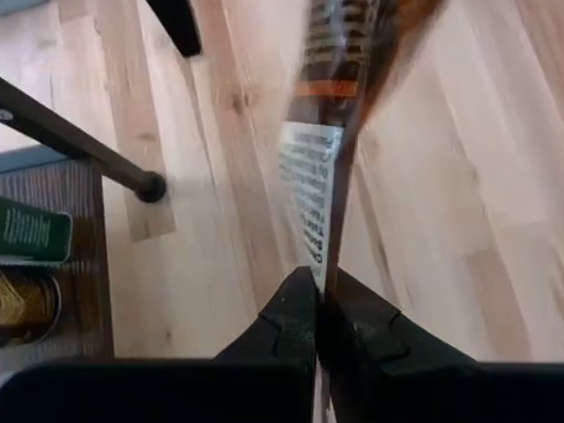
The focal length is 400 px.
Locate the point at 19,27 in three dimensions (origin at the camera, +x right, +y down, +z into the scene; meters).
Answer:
(-0.287, -0.201, 0.432)

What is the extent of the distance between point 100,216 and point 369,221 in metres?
0.213

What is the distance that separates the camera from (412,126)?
0.358 metres

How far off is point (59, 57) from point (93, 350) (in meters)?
0.328

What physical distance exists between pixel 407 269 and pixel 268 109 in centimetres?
19.3

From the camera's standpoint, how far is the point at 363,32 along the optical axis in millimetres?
78

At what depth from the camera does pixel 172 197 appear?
1.222 feet

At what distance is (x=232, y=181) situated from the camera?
0.369 m

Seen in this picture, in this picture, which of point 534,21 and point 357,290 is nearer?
point 357,290

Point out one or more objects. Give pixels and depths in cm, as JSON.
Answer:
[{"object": "green box", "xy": [9, 227], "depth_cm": 20.4}]

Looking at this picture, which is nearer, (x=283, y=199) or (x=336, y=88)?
(x=336, y=88)

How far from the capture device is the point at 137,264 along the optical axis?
36.3 centimetres

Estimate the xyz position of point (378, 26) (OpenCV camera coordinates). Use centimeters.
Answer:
(1.9, -3.6, 7.8)

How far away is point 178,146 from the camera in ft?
1.254

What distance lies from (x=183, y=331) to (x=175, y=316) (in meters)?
0.014

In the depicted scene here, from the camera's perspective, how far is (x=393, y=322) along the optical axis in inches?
2.75

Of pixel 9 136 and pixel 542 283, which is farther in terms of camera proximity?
pixel 9 136

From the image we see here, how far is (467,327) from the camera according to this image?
320 millimetres
